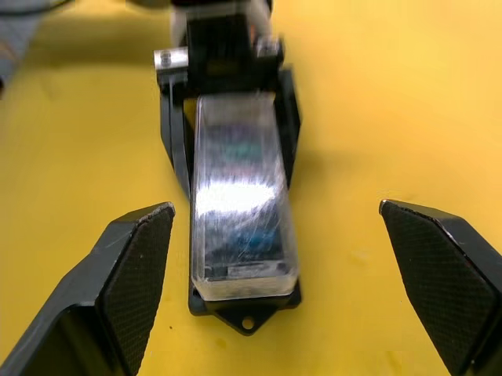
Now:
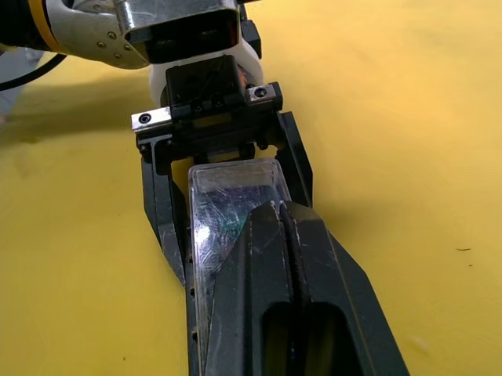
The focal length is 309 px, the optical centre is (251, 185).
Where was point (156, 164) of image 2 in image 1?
[173, 99]
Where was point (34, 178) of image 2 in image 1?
[60, 102]
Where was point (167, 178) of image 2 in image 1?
[181, 112]
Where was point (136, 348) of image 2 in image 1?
hidden
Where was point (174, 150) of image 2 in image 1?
[188, 88]
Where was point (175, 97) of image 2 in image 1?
[193, 43]
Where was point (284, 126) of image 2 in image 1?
[283, 80]
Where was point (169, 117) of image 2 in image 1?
[186, 60]
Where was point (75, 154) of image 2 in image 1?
[97, 85]
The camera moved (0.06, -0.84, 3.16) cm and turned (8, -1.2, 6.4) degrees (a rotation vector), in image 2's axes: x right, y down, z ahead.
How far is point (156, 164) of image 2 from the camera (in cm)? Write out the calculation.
Match in image 1: (173, 99)
Lens distortion: small
With the camera's turn undone = (173, 99) rotated by (-8, 1.2, -6.4) degrees = (175, 153)
Shift in x = 175 - 156 = 19 px
Pixels from centre = 175 - 251 = -76 px
Depth = (focal length * move right - pixels from centre * move ahead) / shift = (309 * 0.06 - (-76) * 3.16) / 19 = (18.54 - (-240.16)) / 19 = 258.7 / 19 = 13.6 cm
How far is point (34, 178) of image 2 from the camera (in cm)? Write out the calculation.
Match in image 1: (60, 102)
Lens distortion: small
With the camera's turn undone = (60, 102) rotated by (-8, 1.2, -6.4) degrees = (68, 168)
Shift in x = 68 - 34 = 34 px
Pixels from centre = 68 - 251 = -183 px
Depth = (focal length * move right - pixels from centre * move ahead) / shift = (309 * 0.06 - (-183) * 3.16) / 34 = (18.54 - (-578.28)) / 34 = 596.82 / 34 = 17.6 cm
